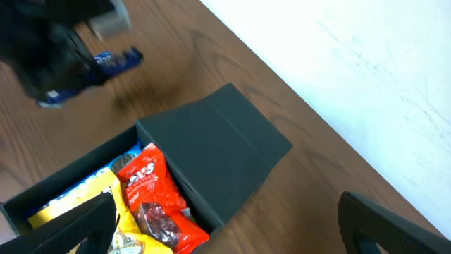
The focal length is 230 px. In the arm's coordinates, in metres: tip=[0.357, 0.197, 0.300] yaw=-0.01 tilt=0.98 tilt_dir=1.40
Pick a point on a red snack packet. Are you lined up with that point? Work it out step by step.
Red snack packet: pixel (157, 204)
Going straight down, the gripper lands at: (181, 243)
Gap right in the picture ≈ -0.036 m
Gap up in the picture ≈ 0.049 m
Picture right, in the arm's axes = (cos(yaw), sin(yaw)) = (cos(-0.01), sin(-0.01)) = (1.000, -0.010)
Picture up, in the arm's axes = (-sin(yaw), cos(yaw)) = (0.010, 1.000)
Move = gap right × picture right + gap up × picture up = -0.036 × (1.000, -0.010) + 0.049 × (0.010, 1.000) = (-0.036, 0.049) m
Target = tip + move = (0.357, 0.197) + (-0.036, 0.049) = (0.321, 0.246) m
Length of the move = √((-0.036)² + 0.049²) = 0.061 m
Lined up (within 0.02 m)? 0.061 ≥ 0.02, so no
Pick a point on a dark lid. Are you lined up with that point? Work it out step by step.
Dark lid: pixel (223, 145)
Going straight down, the gripper lands at: (181, 243)
Gap right in the picture ≈ 0.060 m
Gap up in the picture ≈ 0.161 m
Picture right, in the arm's axes = (cos(yaw), sin(yaw)) = (cos(-0.01), sin(-0.01)) = (1.000, -0.010)
Picture up, in the arm's axes = (-sin(yaw), cos(yaw)) = (0.010, 1.000)
Move = gap right × picture right + gap up × picture up = 0.060 × (1.000, -0.010) + 0.161 × (0.010, 1.000) = (0.062, 0.160) m
Target = tip + move = (0.357, 0.197) + (0.062, 0.160) = (0.419, 0.357) m
Length of the move = √(0.062² + 0.160²) = 0.172 m
Lined up (within 0.02 m)? 0.172 ≥ 0.02, so no
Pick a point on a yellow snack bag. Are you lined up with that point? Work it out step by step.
Yellow snack bag: pixel (130, 243)
Going straight down, the gripper lands at: (181, 243)
Gap right in the picture ≈ -0.061 m
Gap up in the picture ≈ -0.001 m
Picture right, in the arm's axes = (cos(yaw), sin(yaw)) = (cos(-0.01), sin(-0.01)) = (1.000, -0.010)
Picture up, in the arm's axes = (-sin(yaw), cos(yaw)) = (0.010, 1.000)
Move = gap right × picture right + gap up × picture up = -0.061 × (1.000, -0.010) + (-0.001) × (0.010, 1.000) = (-0.061, 0.000) m
Target = tip + move = (0.357, 0.197) + (-0.061, 0.000) = (0.296, 0.197) m
Length of the move = √((-0.061)² + 0.000²) = 0.061 m
Lined up (within 0.02 m)? 0.061 ≥ 0.02, so no
